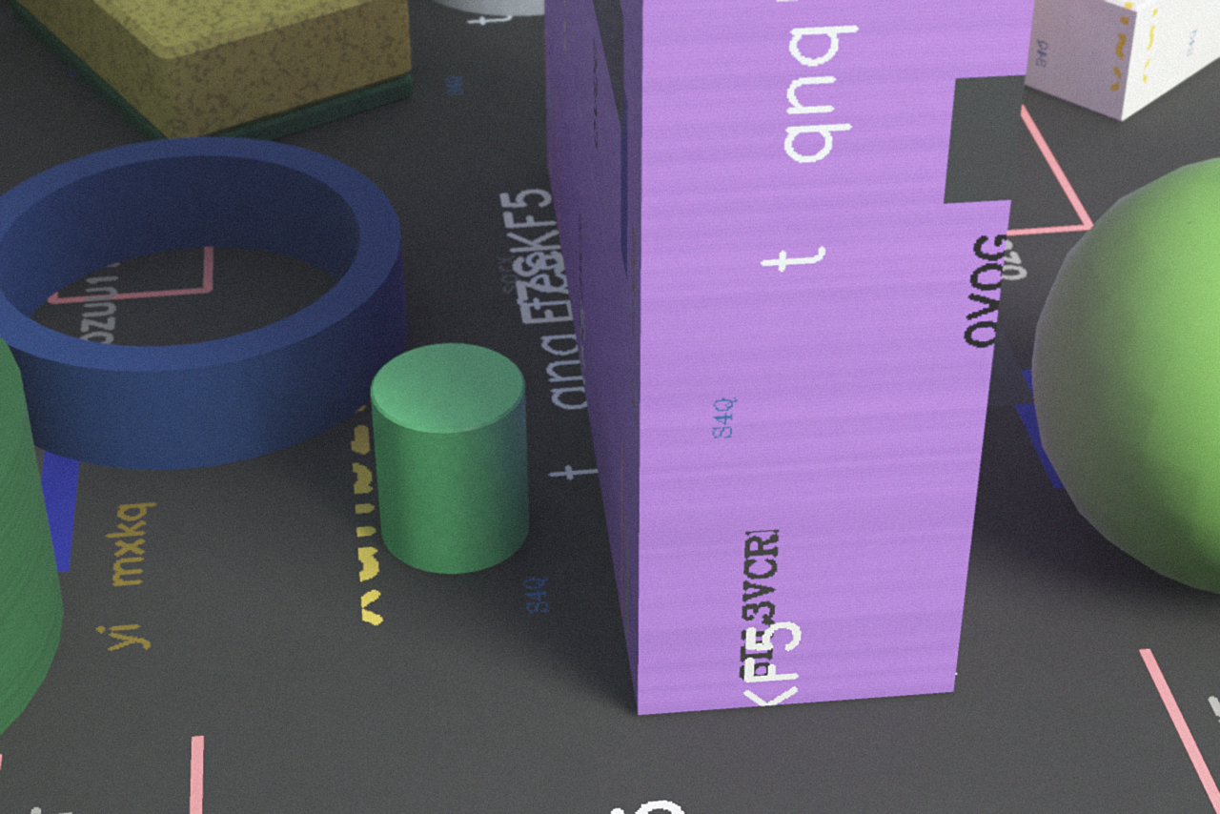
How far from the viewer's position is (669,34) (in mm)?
320

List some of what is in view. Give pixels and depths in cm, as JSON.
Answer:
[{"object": "cylinder", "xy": [451, 457], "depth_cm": 41.1}]

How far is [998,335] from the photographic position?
0.493m

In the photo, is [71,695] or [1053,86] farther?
[1053,86]

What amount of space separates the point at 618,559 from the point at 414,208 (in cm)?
14.9

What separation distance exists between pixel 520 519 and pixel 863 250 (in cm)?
11.2

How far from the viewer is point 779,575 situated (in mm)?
380

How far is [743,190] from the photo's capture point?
336 millimetres

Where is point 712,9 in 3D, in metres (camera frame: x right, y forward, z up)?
(0.014, 0.318, 0.056)

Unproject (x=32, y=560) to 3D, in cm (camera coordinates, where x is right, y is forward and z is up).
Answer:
(-10.0, 39.5, -2.7)

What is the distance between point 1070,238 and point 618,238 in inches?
7.16

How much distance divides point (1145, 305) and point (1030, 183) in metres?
0.163

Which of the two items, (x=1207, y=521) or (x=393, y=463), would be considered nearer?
(x=1207, y=521)

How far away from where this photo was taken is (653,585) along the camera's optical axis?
37.9 centimetres

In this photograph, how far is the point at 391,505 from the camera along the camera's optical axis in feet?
1.392

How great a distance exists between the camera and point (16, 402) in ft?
1.282

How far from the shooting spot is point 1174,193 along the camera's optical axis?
400mm

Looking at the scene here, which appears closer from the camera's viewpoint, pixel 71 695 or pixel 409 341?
pixel 71 695
